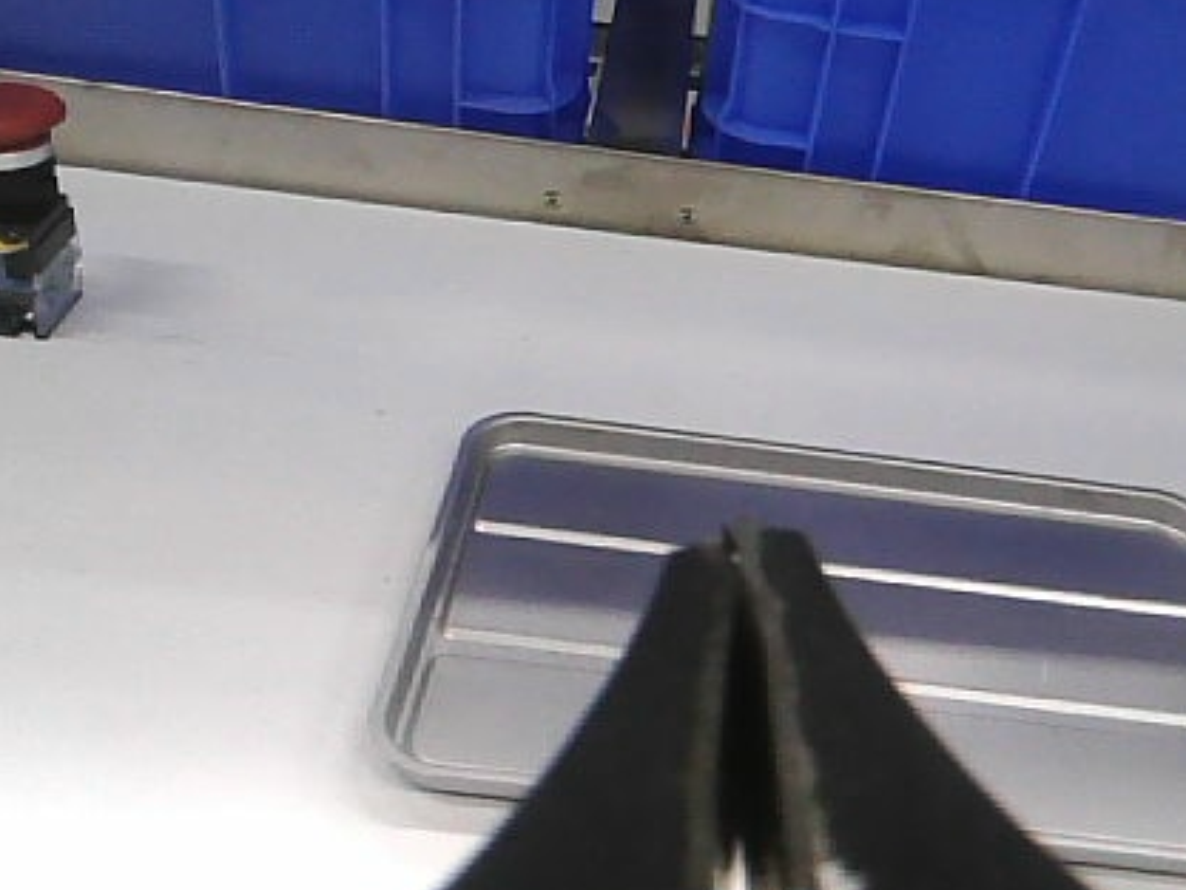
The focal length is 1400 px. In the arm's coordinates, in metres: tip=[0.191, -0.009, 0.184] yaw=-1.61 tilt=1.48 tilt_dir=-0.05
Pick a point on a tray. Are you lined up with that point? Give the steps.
Tray: at (894, 609)
Spot straight below the gripper: below the picture
Gap right in the picture ~ 0.061 m
Gap up in the picture ~ 0.223 m
Picture right, in the arm's axes = (cos(yaw), sin(yaw)) = (cos(-1.61), sin(-1.61)) = (-0.039, -0.999)
Picture up, in the arm's axes = (-sin(yaw), cos(yaw)) = (0.999, -0.039)
Move = gap right * picture right + gap up * picture up = 0.061 * (-0.039, -0.999) + 0.223 * (0.999, -0.039) = (0.220, -0.070) m
Target = tip + move = (0.191, -0.009) + (0.220, -0.070) = (0.411, -0.079) m
Length of the move = sqrt(0.220**2 + (-0.070)**2) = 0.231 m
Lined up (within 0.02 m)? 0.231 >= 0.02, so no
